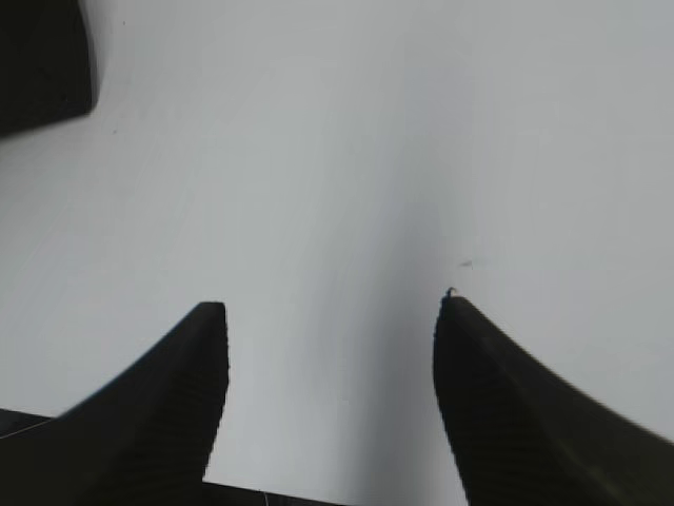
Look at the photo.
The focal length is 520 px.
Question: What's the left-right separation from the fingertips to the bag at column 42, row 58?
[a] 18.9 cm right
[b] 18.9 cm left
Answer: b

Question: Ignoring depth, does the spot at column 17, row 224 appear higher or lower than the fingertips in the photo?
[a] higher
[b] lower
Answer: a

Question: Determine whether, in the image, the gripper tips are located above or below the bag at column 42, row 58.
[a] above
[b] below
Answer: b

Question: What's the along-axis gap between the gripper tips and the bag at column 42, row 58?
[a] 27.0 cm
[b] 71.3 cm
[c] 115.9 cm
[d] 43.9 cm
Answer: a

